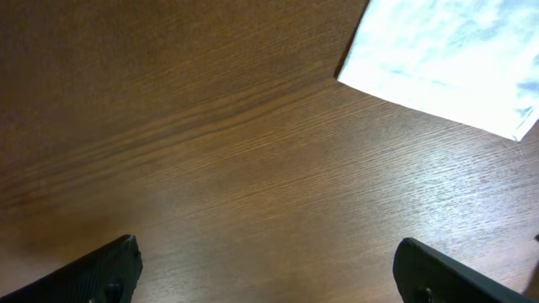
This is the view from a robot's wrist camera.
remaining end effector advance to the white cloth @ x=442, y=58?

17.1 centimeters

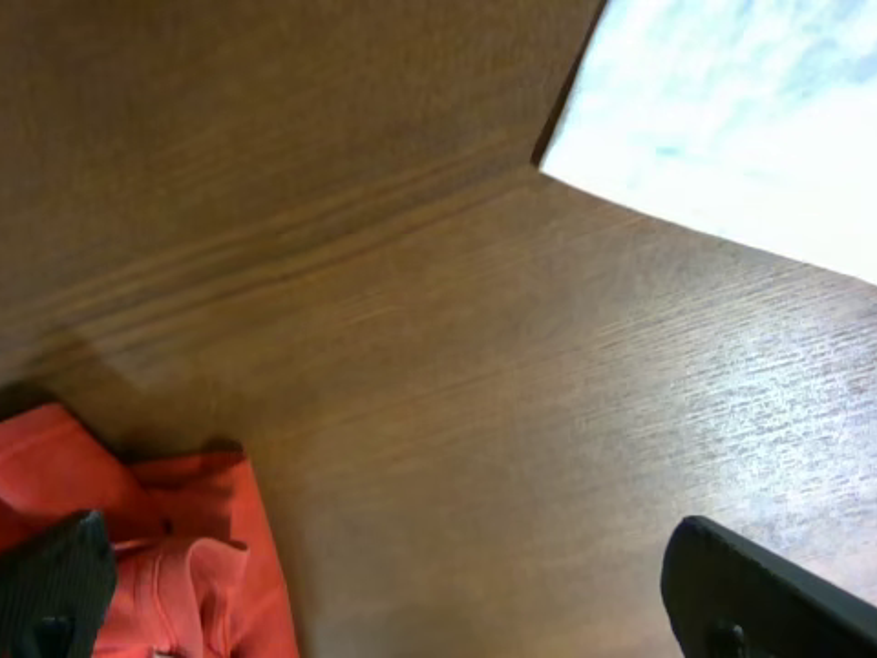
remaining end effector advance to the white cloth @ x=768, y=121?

17.1 centimeters

